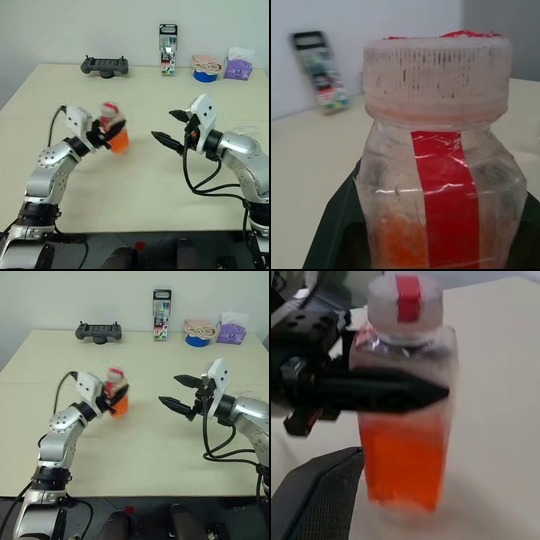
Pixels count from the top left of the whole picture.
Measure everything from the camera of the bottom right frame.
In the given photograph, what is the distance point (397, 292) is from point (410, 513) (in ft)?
0.608

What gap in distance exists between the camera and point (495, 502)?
30.9 cm

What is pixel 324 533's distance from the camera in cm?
7.5

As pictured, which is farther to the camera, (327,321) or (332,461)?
(327,321)

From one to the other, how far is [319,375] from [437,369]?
6.6 cm

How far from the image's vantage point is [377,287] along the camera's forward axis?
19.4 centimetres

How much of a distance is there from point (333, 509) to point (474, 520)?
0.237 m

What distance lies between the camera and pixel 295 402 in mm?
227

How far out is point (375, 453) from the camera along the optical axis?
0.241 metres

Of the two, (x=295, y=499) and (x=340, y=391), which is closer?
(x=295, y=499)

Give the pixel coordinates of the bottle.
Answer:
(403, 458)

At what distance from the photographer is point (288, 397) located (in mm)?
226

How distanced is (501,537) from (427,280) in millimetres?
195

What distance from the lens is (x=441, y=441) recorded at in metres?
0.230

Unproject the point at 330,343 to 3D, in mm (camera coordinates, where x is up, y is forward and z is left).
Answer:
(36, 230, 43)

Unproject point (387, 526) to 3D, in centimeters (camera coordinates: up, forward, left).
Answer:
(-9.5, 29.7, 1.4)

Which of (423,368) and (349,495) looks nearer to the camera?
(349,495)

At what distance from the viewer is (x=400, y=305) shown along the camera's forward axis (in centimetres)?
18.9
